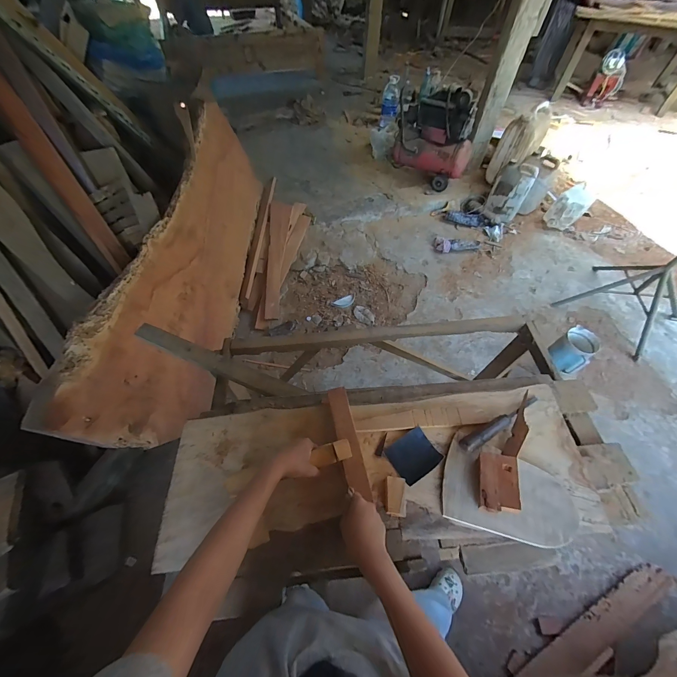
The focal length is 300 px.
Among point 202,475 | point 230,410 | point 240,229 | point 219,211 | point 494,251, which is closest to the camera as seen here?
point 202,475

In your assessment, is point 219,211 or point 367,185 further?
point 367,185

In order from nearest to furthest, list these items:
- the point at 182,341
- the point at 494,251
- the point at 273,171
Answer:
1. the point at 182,341
2. the point at 494,251
3. the point at 273,171

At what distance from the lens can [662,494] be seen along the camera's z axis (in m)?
1.234

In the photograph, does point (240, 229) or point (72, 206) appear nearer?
point (72, 206)

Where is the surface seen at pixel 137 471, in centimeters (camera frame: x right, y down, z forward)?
(-78.8, 52.0, 118.1)

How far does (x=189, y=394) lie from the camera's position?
1179 millimetres

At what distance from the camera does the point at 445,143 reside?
6.599 ft

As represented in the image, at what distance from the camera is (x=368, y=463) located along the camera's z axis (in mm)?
631

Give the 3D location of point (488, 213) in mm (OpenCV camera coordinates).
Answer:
(1054, -876, 2114)

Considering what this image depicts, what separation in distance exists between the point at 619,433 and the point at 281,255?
1938mm

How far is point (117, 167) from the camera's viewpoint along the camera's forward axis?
1.231 metres

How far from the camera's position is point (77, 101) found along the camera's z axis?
1.244 metres

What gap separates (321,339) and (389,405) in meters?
0.313

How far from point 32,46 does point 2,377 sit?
121.2cm

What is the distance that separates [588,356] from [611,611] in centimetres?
90.6

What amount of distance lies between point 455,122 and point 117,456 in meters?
2.507

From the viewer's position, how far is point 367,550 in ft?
1.464

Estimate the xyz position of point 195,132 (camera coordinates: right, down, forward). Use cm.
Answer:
(-71.1, -102.2, 149.9)

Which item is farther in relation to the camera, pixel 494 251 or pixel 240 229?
pixel 494 251

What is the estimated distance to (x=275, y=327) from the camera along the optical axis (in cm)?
164.6

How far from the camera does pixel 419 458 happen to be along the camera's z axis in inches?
24.68

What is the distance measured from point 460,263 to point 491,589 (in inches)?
64.69
